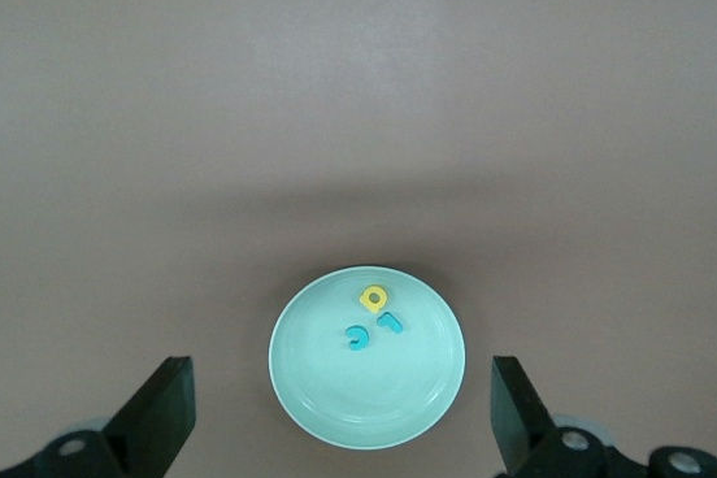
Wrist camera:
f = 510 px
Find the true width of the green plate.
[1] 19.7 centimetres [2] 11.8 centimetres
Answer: 1
